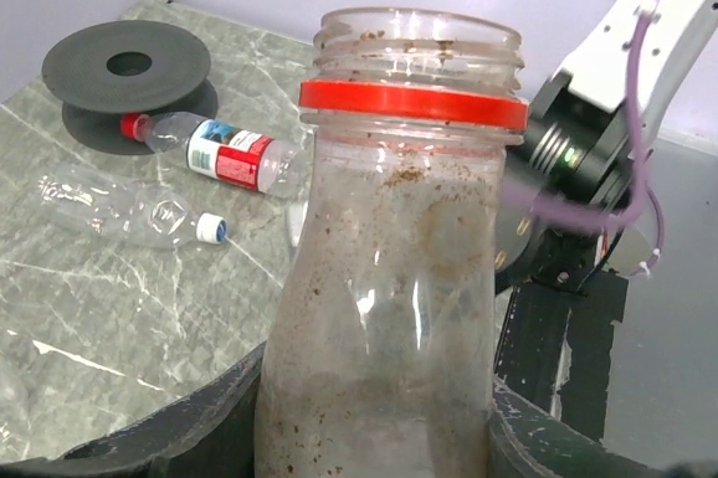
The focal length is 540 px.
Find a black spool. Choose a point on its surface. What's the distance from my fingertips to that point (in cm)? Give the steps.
Where the fingertips would meet: pixel (370, 355), depth ≈ 14.9 cm
Black spool: pixel (128, 66), depth ≈ 69.6 cm
Ahead = object depth - fingertip depth = 69.6 - 14.9 = 54.7 cm
Right of the fingertips ≈ -33.9 cm
Down from the fingertips ≈ -31.4 cm
Distance = √(ahead² + right² + down²) = √(54.7² + (-33.9)² + (-31.4)²) = 71.6 cm
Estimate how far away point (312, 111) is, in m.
0.086
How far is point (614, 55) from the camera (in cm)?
33.8
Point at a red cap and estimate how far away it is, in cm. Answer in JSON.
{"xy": [128, 122], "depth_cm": 64.8}
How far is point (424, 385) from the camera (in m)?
0.088
